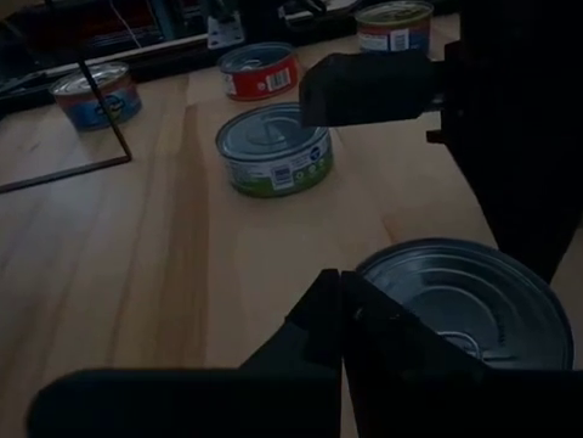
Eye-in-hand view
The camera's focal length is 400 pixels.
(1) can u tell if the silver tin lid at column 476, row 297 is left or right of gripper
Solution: Right
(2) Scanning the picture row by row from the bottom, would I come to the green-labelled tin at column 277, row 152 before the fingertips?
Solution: No
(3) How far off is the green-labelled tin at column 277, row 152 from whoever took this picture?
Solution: Approximately 26.1 cm
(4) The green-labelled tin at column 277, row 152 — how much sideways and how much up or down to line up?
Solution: Left by 3.3 cm, up by 1.0 cm
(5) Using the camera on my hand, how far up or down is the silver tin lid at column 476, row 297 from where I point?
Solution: Down by 2.4 cm
